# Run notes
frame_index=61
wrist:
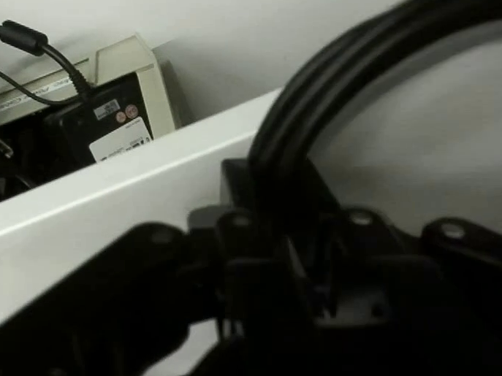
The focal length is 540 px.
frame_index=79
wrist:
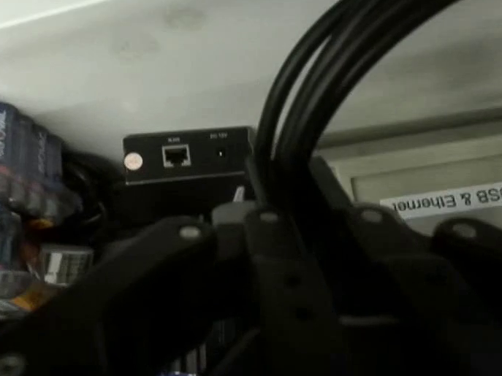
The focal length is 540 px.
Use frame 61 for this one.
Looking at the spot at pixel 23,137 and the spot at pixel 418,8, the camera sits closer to the spot at pixel 418,8.
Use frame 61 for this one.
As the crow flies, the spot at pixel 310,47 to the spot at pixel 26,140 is 11.4 inches.
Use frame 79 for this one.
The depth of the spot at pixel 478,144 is 12.1 inches.
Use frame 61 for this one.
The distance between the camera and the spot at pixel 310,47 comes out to 21.3 inches.
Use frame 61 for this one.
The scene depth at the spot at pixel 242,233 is 4.9 inches.
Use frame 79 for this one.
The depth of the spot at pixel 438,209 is 11.9 inches.
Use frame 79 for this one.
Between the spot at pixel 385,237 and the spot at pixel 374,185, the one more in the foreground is the spot at pixel 385,237.
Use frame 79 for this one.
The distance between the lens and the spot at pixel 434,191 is 12.0 inches.
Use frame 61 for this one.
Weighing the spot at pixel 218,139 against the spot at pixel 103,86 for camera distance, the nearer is the spot at pixel 218,139.
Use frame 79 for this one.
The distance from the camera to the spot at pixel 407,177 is 12.1 inches.
